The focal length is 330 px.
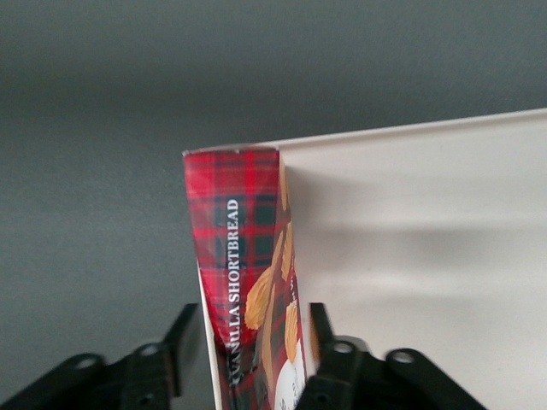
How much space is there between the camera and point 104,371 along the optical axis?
4.17 inches

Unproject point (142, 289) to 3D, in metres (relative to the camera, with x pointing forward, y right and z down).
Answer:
(0.244, -0.099, 0.059)

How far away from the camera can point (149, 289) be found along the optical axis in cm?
24.4

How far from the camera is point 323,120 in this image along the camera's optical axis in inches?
9.64

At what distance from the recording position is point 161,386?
0.288 feet

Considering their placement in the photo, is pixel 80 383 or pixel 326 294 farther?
pixel 326 294

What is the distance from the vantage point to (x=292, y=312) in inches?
7.25

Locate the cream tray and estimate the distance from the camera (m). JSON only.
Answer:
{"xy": [410, 240], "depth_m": 0.242}

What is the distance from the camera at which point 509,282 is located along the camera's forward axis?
242mm

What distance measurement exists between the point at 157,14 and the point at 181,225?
160 millimetres

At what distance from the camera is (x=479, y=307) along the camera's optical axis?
241 mm

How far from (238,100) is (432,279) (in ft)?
0.638

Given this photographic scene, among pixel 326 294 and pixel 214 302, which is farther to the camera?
pixel 326 294

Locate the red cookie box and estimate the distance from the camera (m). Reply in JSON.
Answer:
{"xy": [246, 248], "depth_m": 0.131}

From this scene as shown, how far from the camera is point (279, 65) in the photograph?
0.246 m

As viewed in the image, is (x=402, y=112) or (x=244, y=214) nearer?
(x=244, y=214)

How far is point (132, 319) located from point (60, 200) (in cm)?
10.4

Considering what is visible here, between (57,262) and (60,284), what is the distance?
0.65 inches

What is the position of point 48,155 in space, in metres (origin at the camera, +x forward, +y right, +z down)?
(0.246, -0.170, -0.040)
